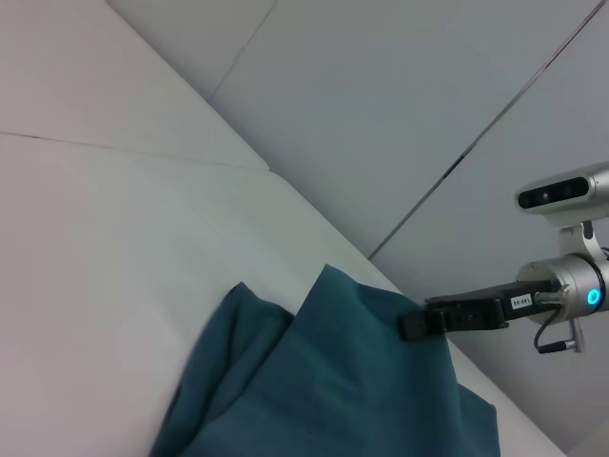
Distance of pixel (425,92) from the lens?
84.7 cm.

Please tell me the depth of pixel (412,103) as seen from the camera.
85.6 cm.

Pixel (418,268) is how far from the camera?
87.2 cm.

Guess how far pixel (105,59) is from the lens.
77.9 cm.

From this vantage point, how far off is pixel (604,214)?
46.4 cm.

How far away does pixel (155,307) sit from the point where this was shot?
40.9 cm.

